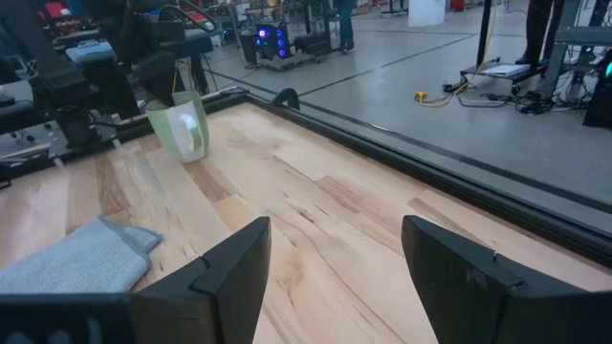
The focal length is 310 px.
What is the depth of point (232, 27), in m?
5.38
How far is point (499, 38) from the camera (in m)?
3.85
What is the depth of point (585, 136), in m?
2.02
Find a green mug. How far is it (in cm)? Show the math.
Location: (179, 124)
Edges: (173, 106), (192, 161)
Apparent size = sqrt((192 - 173)^2 + (161 - 106)^2) = 58 px
Physical size ≈ 9.9 cm
Distance from the camera = focal length * physical size / apparent size = 310 * 9.9 / 58 = 52.9 cm
